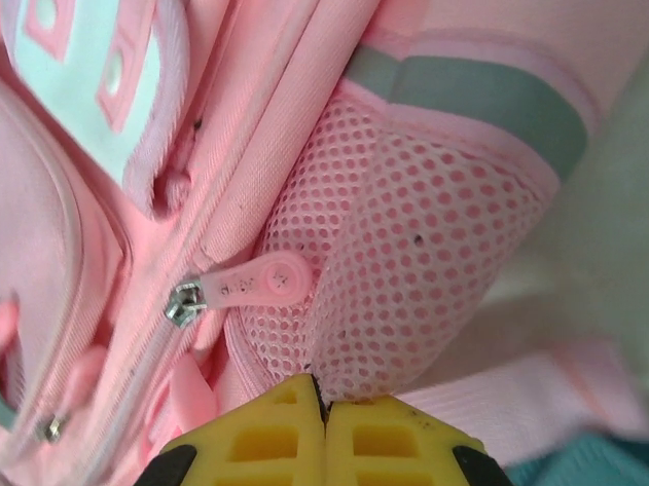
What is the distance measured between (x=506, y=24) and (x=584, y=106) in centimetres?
2.3

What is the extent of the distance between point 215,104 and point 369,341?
0.076 m

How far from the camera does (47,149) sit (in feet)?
0.498

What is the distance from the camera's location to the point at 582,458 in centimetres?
10.3

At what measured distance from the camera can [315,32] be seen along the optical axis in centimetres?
9.7

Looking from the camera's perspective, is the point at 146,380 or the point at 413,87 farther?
the point at 146,380

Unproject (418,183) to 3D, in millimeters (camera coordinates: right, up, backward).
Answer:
(18, 12, -80)

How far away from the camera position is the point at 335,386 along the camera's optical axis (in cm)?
8.3

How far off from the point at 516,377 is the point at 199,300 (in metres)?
0.092

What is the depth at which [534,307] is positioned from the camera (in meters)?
0.116

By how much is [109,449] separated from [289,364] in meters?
0.090

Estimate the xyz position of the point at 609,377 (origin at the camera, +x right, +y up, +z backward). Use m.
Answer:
(0.074, -0.035, -0.103)

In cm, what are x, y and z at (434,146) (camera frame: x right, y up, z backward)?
(2.2, 1.9, -8.0)

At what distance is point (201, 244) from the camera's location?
0.378 feet

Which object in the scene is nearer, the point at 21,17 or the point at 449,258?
the point at 449,258

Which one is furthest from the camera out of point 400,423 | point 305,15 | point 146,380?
point 146,380

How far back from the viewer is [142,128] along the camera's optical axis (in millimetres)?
118

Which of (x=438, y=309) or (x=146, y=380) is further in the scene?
(x=146, y=380)

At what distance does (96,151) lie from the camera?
132mm

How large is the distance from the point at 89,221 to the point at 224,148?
0.072 meters

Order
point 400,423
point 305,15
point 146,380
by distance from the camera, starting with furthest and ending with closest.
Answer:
1. point 146,380
2. point 305,15
3. point 400,423

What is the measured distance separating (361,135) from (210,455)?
0.075m

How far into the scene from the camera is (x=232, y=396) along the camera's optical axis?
4.91 inches
